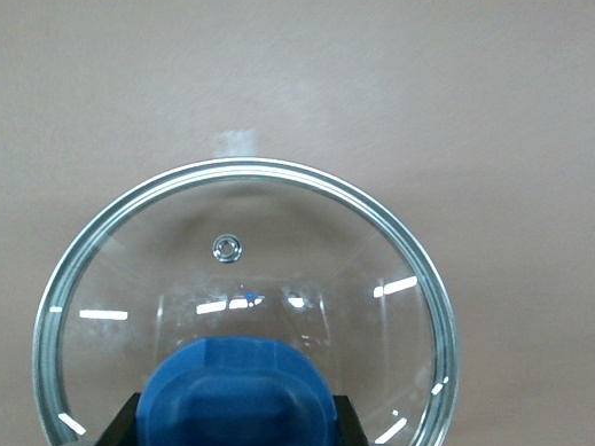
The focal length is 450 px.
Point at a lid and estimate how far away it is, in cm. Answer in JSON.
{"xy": [225, 247], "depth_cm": 25.1}
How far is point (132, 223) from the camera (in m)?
0.247
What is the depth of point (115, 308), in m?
0.248
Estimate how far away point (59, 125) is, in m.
0.257
